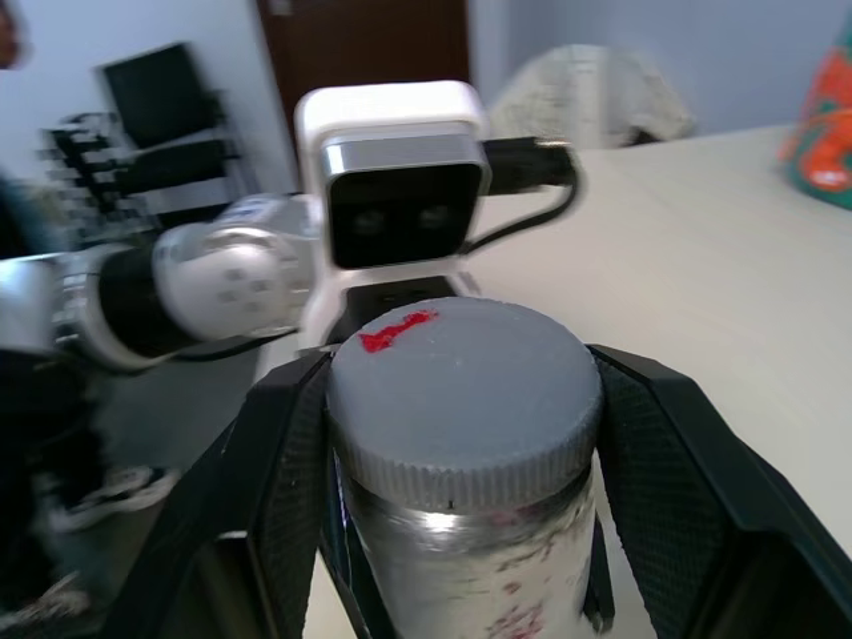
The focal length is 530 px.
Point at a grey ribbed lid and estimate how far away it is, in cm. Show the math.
Pixel: (469, 416)
Opposite edges: (328, 405), (601, 405)
Size in the image = 601 - 328 = 273 px
Real size ≈ 4.5 cm
Distance from the camera = focal length × real size / size in the image = 530 × 4.5 / 273 = 8.7 cm
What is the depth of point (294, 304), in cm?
25.2
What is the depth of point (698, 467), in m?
0.06
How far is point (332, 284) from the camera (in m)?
0.18
